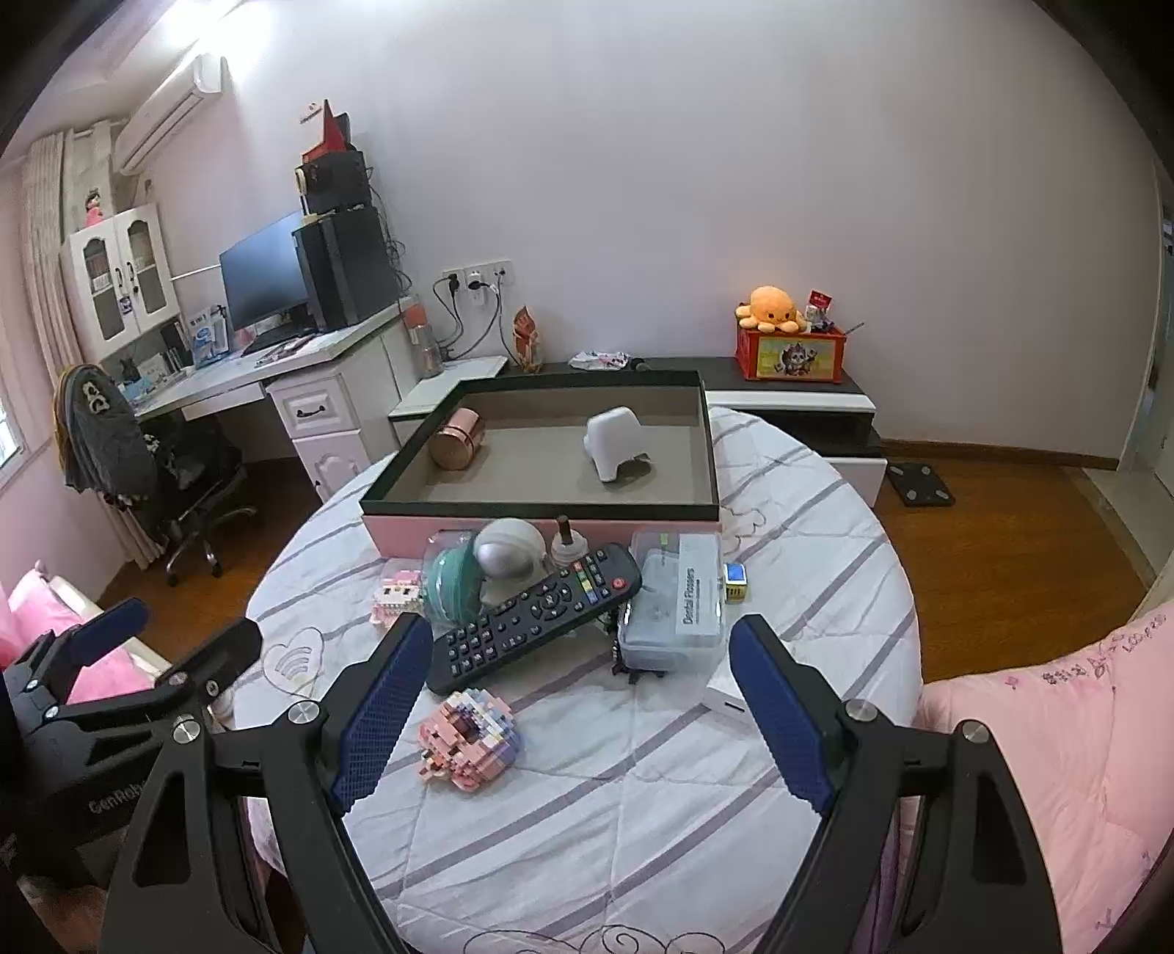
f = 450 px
In the photo, compared with the white gadget, is the black remote down or up?

Down.

Relative to the silver ball, is the small dice on the left or the right in the image?

Right.

Someone wants to drag the copper cylinder to the small dice. Do they drag it right or left in the picture?

Right.

Does sliding the copper cylinder across to the black remote bring it closer to the camera or take it farther from the camera?

Closer.

Look at the small dice: is the black remote to its left or its right in the photo?

Left.

Does sliding the copper cylinder across to the silver ball bring it closer to the camera or take it farther from the camera?

Closer.

